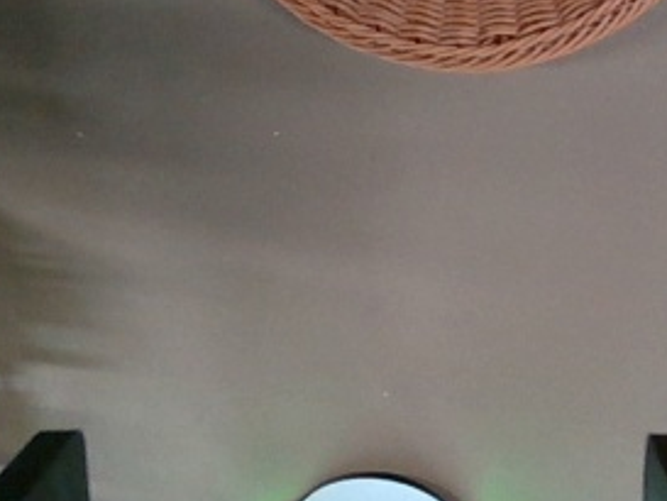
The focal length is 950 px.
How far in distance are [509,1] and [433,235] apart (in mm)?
179

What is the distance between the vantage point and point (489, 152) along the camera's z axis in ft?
1.92

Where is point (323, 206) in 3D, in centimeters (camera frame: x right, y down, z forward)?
(-0.5, -3.0, 63.5)

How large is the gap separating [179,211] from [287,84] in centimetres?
12.7

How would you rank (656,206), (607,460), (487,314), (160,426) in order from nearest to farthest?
1. (656,206)
2. (487,314)
3. (607,460)
4. (160,426)

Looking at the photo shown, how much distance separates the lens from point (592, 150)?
0.57m

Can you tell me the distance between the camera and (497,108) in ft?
1.87

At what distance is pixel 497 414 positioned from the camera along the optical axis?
2.275 ft

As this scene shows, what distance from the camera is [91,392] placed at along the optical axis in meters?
0.77

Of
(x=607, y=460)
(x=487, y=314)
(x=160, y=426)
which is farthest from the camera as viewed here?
(x=160, y=426)

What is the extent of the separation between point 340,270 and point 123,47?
204 millimetres

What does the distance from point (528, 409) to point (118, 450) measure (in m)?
0.33

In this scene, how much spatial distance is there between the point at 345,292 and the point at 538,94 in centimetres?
19.9

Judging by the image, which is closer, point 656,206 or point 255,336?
point 656,206

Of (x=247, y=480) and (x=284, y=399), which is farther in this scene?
(x=247, y=480)

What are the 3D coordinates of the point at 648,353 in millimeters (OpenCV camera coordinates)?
(215, 70, 637)

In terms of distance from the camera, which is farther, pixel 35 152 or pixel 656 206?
pixel 35 152

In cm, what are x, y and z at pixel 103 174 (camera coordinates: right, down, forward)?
(-15.4, -5.3, 66.1)

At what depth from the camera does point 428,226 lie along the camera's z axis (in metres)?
0.62

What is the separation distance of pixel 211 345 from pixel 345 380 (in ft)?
0.33

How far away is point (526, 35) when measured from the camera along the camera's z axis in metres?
0.49

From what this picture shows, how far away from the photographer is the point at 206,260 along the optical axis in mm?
679

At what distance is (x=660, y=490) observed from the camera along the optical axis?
0.14 metres
